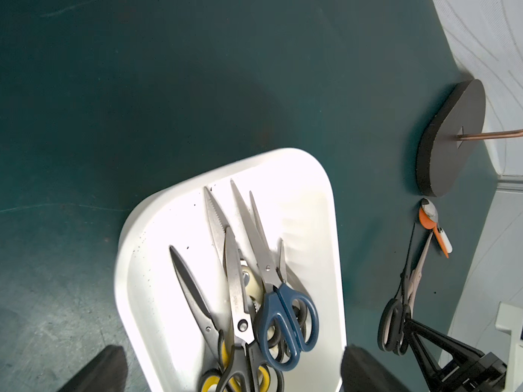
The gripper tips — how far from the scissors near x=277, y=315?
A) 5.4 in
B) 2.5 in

A)

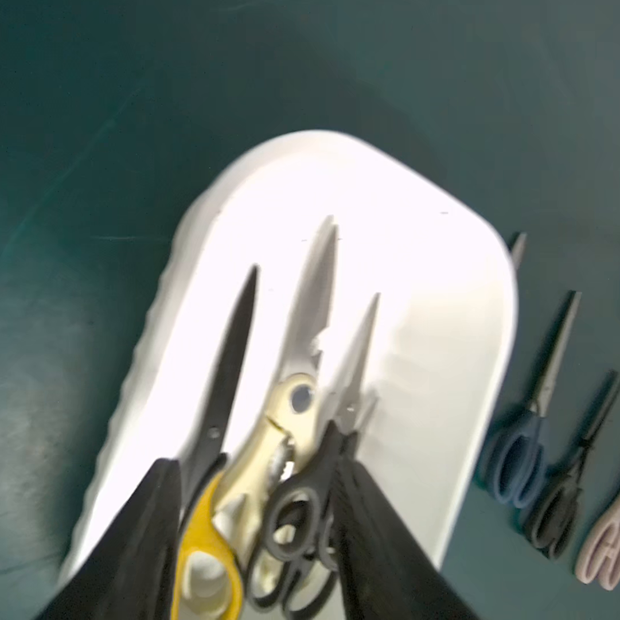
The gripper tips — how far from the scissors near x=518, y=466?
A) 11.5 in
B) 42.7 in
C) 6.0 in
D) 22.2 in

A)

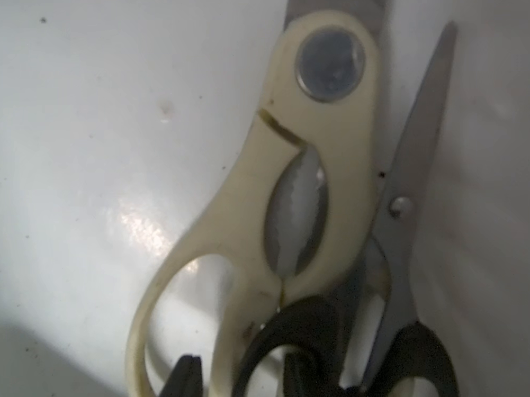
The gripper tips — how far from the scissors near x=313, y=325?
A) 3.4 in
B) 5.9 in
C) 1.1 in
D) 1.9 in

C)

